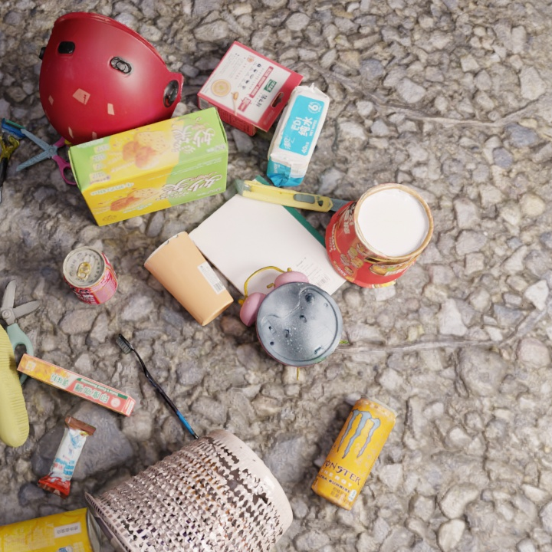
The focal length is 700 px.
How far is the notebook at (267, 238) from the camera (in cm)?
104.2
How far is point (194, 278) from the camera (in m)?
0.97
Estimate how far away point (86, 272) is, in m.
0.97
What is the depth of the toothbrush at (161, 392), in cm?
99.7
